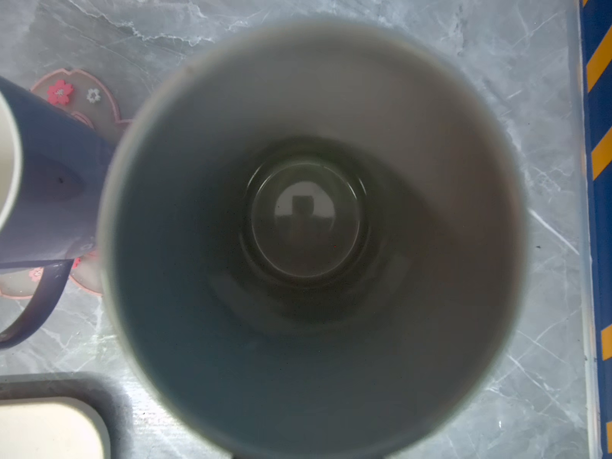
Has point (551, 227) got more than 13cm of space between it and the camera? Return a boolean.
=> true
Which object has the greater depth, point (602, 319) or point (517, 338)? Answer in a sentence.
=> I think point (602, 319).
Give the depth of point (596, 284) relative to the camera. Answer in a sentence.
=> I'd estimate 25.6cm.
how far is it point (52, 344) to point (525, 86)
Tell me briefly.
=> About 39.8cm apart.
